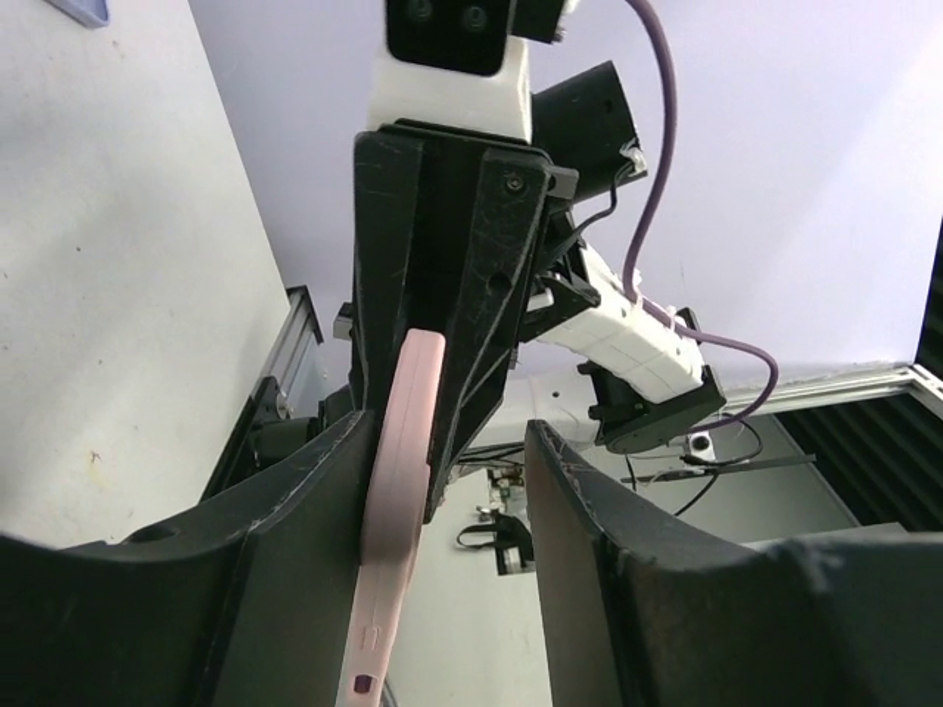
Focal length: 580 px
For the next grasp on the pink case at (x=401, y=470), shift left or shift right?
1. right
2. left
2. left
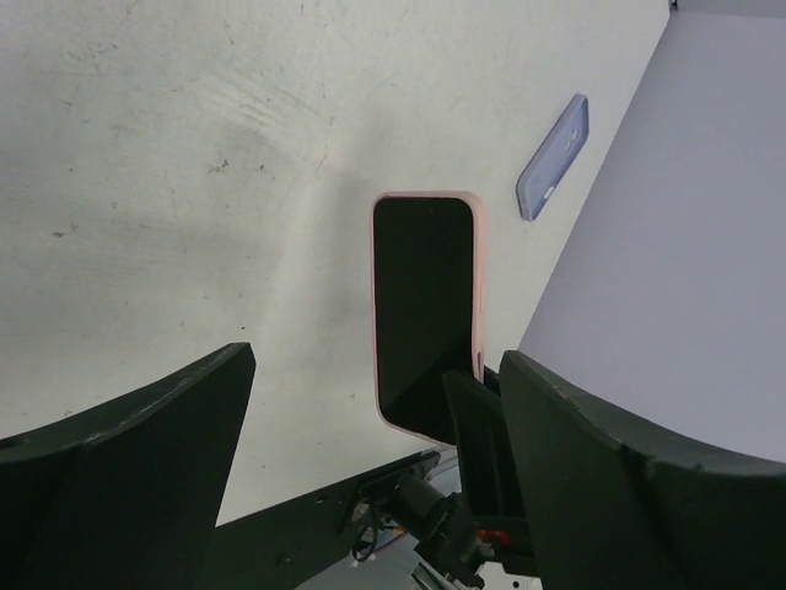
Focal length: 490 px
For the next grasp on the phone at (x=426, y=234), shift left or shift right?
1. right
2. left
1. right
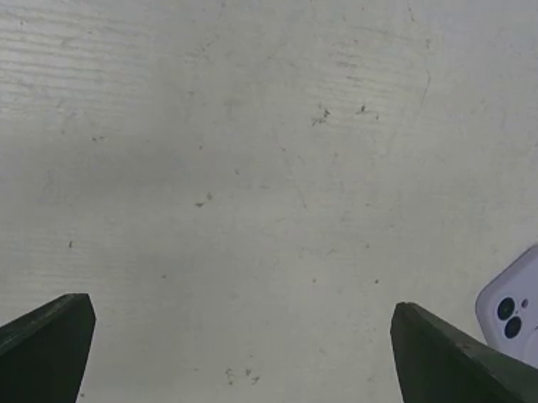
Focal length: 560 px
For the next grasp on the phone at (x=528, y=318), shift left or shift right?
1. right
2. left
1. right
